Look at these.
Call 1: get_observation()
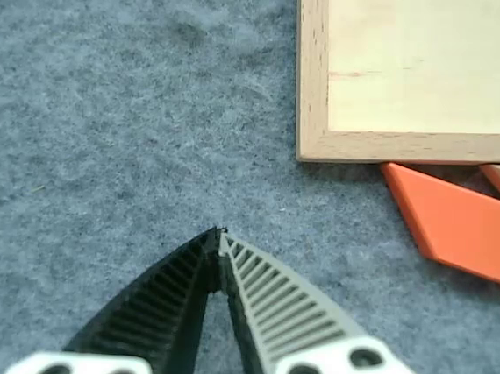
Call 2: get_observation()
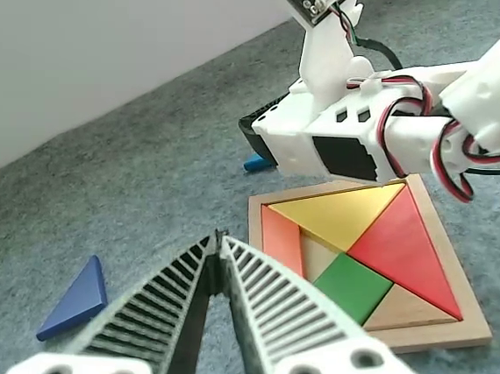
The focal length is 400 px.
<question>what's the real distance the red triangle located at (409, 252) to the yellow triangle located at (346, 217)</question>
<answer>4.4 cm</answer>
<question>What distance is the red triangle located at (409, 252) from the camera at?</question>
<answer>23.5 cm</answer>
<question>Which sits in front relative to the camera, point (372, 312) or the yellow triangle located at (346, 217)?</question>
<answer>point (372, 312)</answer>
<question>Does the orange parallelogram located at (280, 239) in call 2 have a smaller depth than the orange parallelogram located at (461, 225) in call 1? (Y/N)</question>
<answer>N</answer>
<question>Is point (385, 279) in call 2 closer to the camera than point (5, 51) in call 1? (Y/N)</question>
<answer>N</answer>
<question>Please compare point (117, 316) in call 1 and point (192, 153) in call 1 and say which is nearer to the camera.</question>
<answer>point (117, 316) in call 1</answer>
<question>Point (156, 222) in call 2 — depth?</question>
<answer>31.7 cm</answer>
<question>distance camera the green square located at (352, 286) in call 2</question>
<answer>22.9 cm</answer>
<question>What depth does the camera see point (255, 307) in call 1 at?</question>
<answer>9.3 cm</answer>
